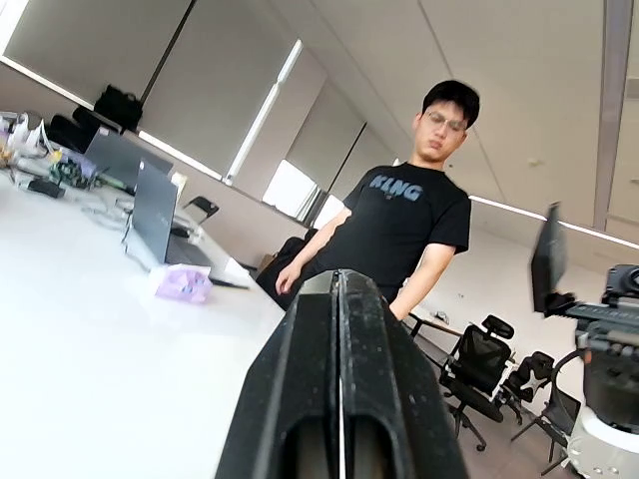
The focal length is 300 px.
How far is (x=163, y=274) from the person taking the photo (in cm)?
70.9

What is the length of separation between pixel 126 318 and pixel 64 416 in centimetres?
24.4

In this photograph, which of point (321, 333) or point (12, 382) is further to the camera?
point (12, 382)

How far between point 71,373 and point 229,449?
0.474 metres

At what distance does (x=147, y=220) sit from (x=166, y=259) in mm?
154

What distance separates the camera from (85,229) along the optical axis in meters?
0.824

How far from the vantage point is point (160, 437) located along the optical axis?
0.371 m

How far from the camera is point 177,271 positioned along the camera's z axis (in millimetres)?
722

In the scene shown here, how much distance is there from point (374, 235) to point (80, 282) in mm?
790

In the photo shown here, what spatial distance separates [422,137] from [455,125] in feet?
0.339

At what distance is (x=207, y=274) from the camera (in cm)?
77.1

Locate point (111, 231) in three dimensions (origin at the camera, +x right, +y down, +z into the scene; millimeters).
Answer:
(-656, -86, 909)

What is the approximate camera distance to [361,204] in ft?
3.584

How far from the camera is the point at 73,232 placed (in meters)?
0.766

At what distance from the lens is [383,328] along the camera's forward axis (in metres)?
0.065

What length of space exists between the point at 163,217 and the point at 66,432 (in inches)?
25.21

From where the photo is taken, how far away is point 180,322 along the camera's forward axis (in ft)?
2.100

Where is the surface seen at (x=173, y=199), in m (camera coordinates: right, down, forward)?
(-0.421, -0.162, 0.812)

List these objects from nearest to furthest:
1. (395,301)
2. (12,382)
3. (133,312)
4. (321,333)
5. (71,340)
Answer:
1. (321,333)
2. (12,382)
3. (71,340)
4. (133,312)
5. (395,301)

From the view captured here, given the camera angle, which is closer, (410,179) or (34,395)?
(34,395)

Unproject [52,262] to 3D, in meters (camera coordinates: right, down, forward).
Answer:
(-0.545, 0.006, 0.593)

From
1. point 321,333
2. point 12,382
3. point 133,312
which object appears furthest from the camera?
point 133,312

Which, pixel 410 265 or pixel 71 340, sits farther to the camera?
pixel 410 265
